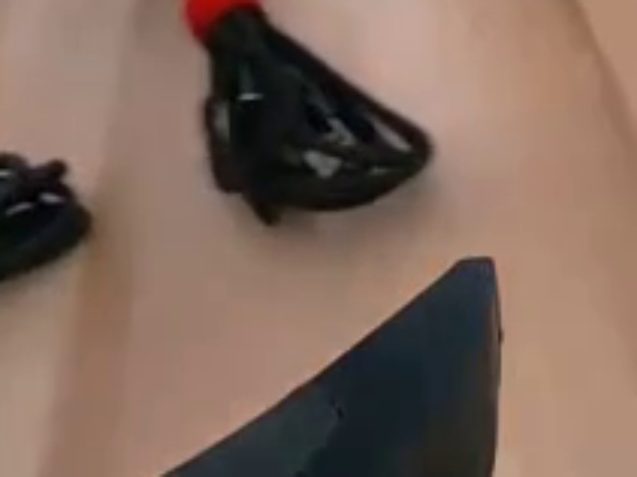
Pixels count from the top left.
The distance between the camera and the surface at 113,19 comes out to 34 centimeters.
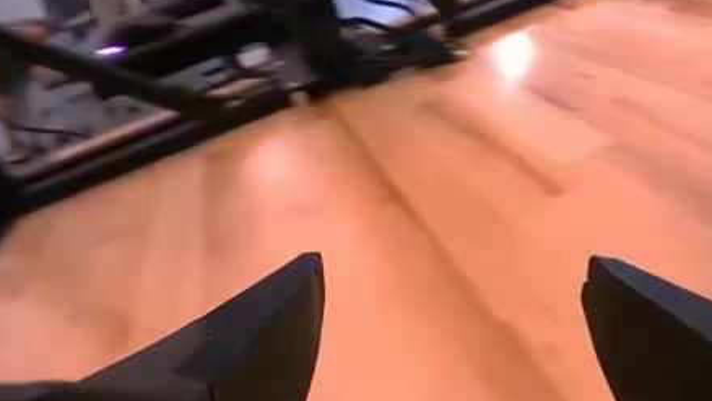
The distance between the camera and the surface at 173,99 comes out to 55 centimeters.
